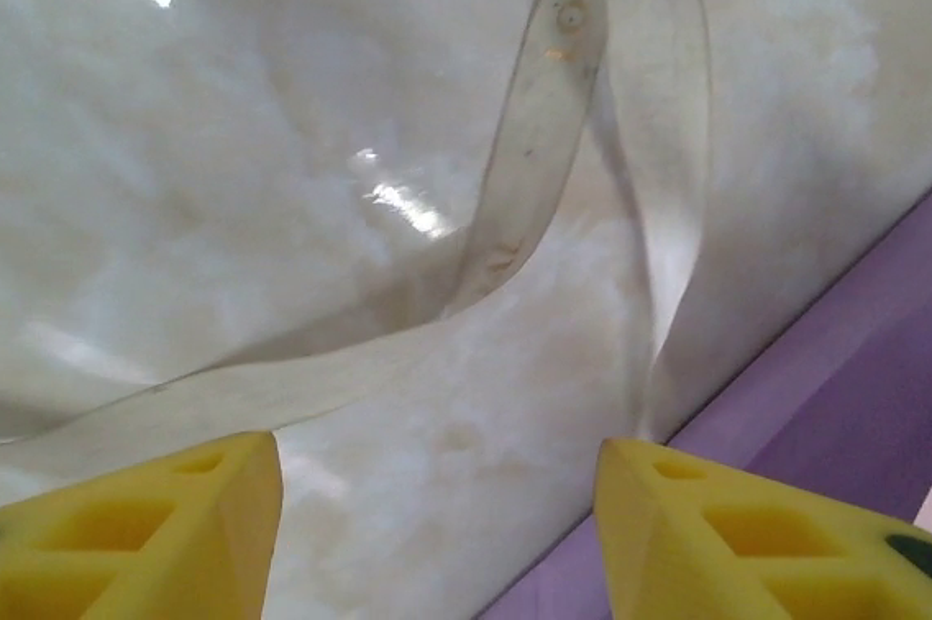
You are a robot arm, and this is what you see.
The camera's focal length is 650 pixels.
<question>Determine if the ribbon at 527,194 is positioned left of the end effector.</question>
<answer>No</answer>
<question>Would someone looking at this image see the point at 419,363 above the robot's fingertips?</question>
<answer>Yes.</answer>
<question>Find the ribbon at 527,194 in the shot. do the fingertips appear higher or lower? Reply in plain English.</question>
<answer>In the shot, the fingertips appear lower than the ribbon at 527,194.</answer>
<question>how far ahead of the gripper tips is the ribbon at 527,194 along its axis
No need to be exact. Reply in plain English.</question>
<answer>Close to 0.11 m.</answer>
